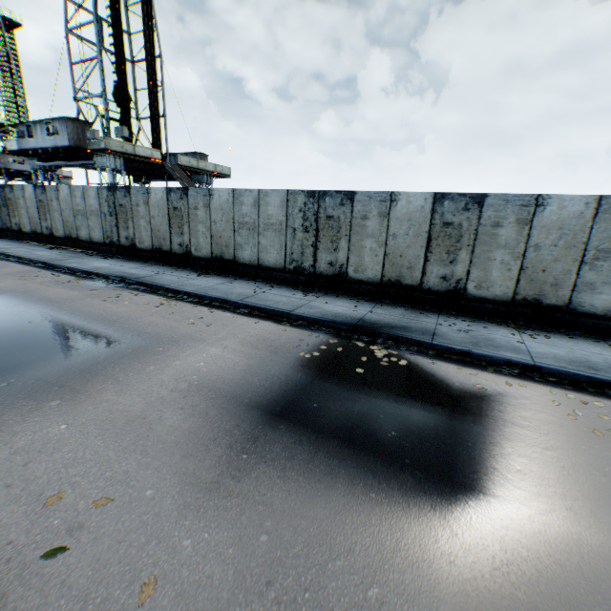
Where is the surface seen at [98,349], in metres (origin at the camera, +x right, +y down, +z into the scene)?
(-4.11, 0.88, 6.08)

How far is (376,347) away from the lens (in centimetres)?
692

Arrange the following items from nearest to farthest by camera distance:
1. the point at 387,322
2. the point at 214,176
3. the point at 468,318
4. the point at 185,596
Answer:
1. the point at 185,596
2. the point at 387,322
3. the point at 468,318
4. the point at 214,176

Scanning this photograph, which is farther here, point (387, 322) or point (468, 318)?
point (468, 318)

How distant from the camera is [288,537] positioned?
2.75 m

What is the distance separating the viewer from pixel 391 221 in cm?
952

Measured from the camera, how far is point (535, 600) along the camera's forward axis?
2.39m

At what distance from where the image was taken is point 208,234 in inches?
509

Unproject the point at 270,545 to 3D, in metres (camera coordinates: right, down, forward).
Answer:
(-0.31, 2.11, 2.68)

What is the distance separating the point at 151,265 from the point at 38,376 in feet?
31.9

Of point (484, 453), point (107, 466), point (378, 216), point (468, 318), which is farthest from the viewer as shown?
point (378, 216)

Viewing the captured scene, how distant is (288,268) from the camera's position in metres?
11.6

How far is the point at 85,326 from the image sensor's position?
7164mm

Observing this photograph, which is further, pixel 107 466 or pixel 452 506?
pixel 107 466

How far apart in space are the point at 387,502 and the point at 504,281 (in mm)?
7670

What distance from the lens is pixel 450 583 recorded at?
2.47 m

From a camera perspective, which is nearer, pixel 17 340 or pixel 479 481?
pixel 479 481

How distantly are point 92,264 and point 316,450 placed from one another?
45.7 ft

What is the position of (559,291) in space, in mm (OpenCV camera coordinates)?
(6702, -365, 8047)

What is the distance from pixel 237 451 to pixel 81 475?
1.62 m

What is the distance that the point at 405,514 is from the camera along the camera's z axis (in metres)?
3.04

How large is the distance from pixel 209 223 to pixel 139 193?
434 cm

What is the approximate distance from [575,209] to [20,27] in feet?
221
